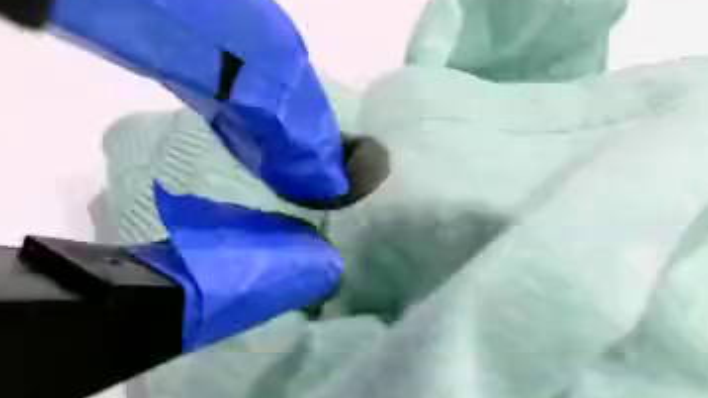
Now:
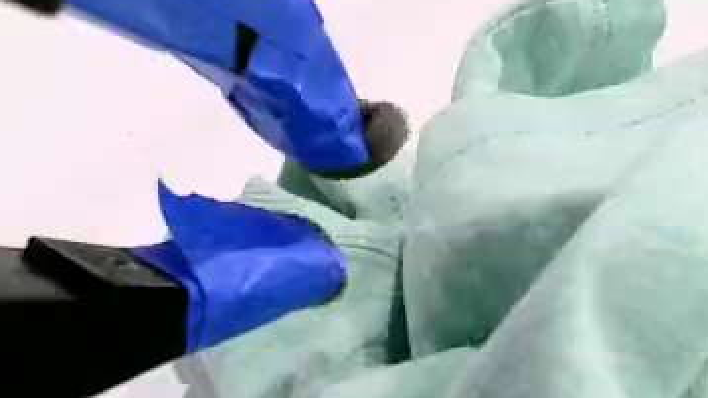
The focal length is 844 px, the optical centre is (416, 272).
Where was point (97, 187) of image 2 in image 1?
[31, 62]
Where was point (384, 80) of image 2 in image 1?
out of view
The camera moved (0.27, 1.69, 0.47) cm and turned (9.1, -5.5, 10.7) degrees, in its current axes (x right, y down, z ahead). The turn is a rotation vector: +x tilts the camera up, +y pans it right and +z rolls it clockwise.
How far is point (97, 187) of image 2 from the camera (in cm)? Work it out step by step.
Match in image 1: (31, 62)
Lens distortion: too large to triangulate
Estimated depth ~ 20.1 cm
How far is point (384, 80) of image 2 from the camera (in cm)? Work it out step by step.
Match in image 1: out of view, so can't triangulate
Estimated depth ~ 23.6 cm
